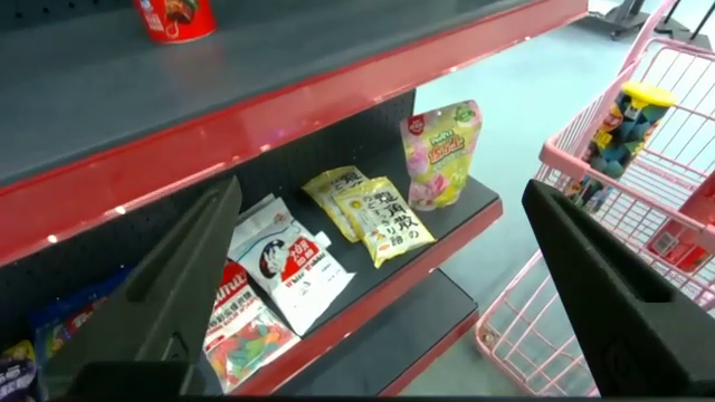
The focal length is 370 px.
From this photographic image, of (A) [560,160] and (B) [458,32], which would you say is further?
(A) [560,160]

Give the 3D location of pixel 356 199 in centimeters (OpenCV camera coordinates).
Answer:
(-0.1, -2.0, 73.6)

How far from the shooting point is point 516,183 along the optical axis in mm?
1648

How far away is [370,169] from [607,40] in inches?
114.26

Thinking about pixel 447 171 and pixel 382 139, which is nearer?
pixel 447 171

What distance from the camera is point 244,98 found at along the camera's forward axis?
26.9 centimetres

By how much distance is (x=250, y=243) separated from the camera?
0.63 metres

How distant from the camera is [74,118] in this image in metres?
0.26

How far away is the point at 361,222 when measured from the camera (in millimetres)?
694

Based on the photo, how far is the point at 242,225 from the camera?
0.64 metres

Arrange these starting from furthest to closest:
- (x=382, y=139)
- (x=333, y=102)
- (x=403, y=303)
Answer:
(x=403, y=303), (x=382, y=139), (x=333, y=102)

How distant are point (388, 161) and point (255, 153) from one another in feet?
1.97

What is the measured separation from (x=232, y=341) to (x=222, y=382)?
5.6cm

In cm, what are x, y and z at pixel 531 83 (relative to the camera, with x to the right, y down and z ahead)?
(111.5, -81.3, 232.5)

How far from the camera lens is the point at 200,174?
26.3cm

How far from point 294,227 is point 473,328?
69.4 centimetres

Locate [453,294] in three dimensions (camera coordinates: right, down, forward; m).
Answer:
(0.273, 0.242, 1.042)

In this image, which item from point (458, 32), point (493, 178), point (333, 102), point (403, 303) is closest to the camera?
point (333, 102)

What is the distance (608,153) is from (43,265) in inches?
34.57

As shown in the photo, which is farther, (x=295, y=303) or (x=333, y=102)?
(x=295, y=303)

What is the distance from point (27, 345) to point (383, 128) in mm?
751

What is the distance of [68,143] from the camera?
23.5 cm

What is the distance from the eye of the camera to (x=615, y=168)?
56.1 cm
